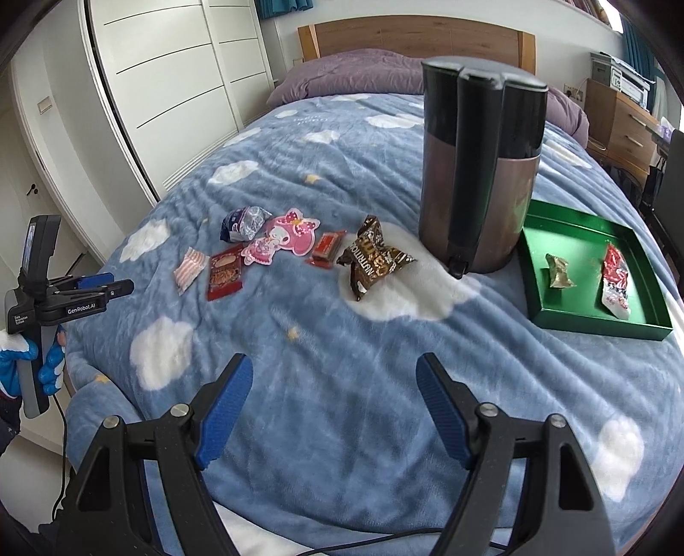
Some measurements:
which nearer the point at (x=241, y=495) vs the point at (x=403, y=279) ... point at (x=241, y=495)
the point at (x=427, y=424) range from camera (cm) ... 19.1
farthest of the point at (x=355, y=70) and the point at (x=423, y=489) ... point at (x=355, y=70)
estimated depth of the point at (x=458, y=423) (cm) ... 6.8
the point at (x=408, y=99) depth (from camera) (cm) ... 81.5
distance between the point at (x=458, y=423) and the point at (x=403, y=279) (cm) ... 23.5
